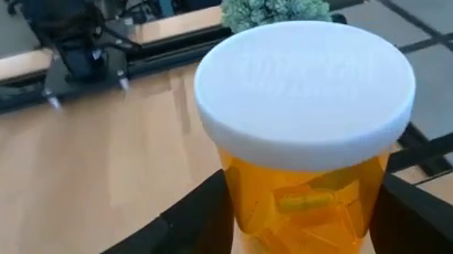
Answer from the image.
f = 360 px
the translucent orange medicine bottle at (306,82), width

0.042 m.

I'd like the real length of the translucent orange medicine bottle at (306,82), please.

0.066 m.

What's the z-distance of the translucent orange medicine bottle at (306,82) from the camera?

0.079 m.

